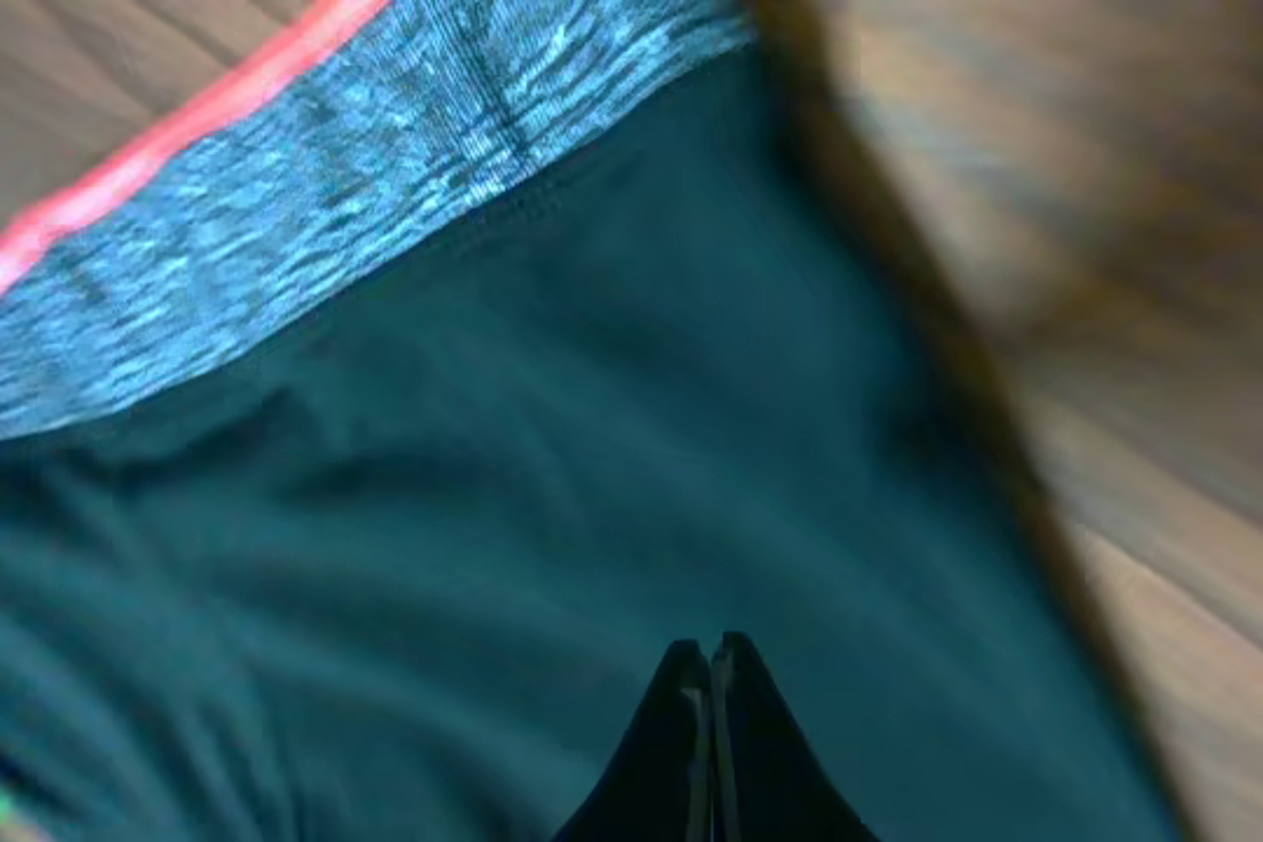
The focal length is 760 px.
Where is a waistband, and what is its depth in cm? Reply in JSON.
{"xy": [314, 211], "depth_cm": 14.6}
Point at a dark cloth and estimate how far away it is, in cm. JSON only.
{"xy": [550, 468], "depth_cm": 14.6}
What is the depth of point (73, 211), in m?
0.170
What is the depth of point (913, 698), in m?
0.135
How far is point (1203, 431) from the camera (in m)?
0.105
